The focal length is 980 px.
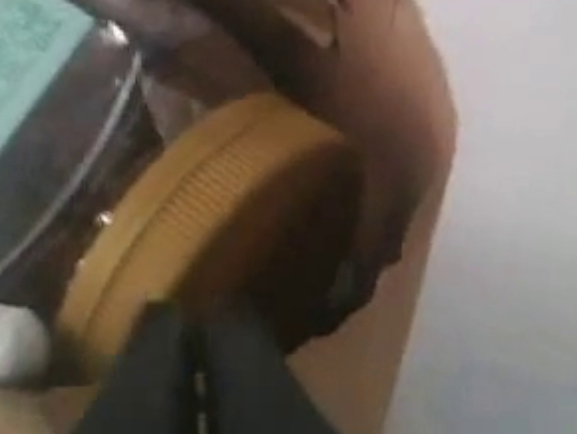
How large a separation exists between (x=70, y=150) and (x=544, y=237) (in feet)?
1.10

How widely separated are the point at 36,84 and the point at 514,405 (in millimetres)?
308

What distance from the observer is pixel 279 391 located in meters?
0.10

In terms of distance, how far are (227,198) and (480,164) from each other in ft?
1.11

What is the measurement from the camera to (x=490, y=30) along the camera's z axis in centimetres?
56.4

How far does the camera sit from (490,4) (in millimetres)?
573

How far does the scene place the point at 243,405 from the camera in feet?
0.31

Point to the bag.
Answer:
(390, 84)

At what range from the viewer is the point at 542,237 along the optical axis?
1.637ft

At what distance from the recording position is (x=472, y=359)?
46.7 centimetres

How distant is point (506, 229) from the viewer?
1.641ft

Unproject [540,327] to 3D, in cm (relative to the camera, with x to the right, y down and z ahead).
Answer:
(11.4, 4.9, 47.5)

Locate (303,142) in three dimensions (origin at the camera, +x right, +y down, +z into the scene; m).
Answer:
(0.003, -0.016, 0.210)

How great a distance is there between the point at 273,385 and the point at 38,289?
12.1 cm

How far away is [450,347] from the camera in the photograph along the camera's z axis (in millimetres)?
469

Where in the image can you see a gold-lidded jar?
(207, 214)
